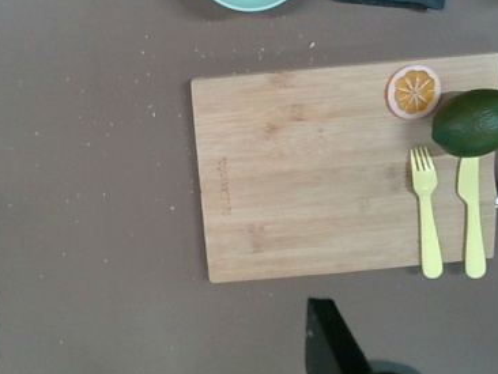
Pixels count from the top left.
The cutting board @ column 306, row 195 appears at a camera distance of 58 cm.
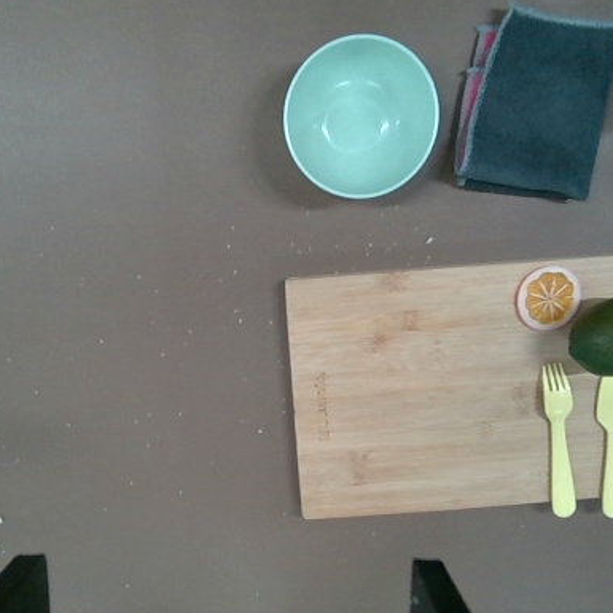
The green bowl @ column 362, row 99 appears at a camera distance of 51 cm.
